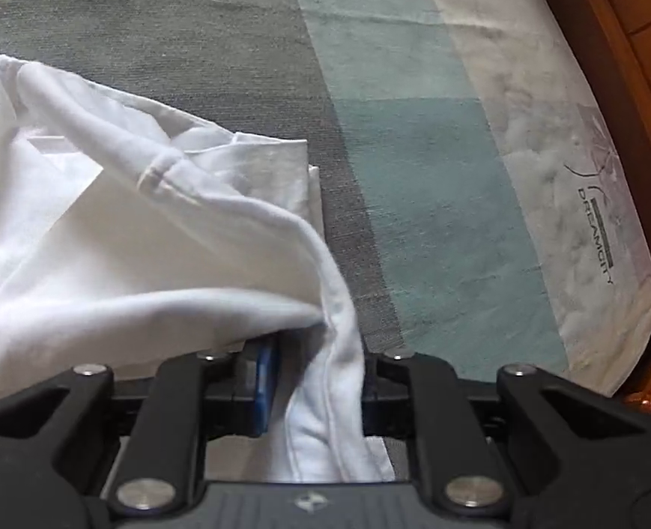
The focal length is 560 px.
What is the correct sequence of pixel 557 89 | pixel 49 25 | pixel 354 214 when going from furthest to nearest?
pixel 557 89 > pixel 354 214 > pixel 49 25

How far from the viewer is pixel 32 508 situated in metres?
0.057

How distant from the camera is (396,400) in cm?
10.1

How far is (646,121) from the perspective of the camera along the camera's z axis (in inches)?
23.92

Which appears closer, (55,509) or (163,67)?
(55,509)

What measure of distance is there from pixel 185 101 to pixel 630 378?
58.2 cm

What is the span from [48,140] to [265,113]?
0.445ft

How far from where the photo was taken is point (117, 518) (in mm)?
62

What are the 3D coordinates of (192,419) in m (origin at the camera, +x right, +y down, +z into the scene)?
(-0.020, 0.024, 0.082)

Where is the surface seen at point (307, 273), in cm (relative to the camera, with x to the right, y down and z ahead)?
(-0.5, 0.2, 15.3)

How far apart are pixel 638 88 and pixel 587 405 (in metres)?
0.677

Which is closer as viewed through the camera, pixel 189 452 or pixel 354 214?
pixel 189 452

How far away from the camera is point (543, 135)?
19.56 inches

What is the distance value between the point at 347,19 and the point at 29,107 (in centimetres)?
24.6

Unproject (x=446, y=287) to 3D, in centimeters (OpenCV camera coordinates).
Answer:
(7.7, 1.5, 35.1)

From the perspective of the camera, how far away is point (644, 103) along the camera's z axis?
1.981ft

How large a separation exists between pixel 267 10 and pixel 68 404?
28.1cm

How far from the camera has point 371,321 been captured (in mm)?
305

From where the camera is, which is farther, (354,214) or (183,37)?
(354,214)

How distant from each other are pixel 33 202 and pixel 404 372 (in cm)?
13.1

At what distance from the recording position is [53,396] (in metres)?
0.088

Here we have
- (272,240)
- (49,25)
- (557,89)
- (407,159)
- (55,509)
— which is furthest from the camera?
(557,89)

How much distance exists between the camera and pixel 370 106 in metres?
0.344
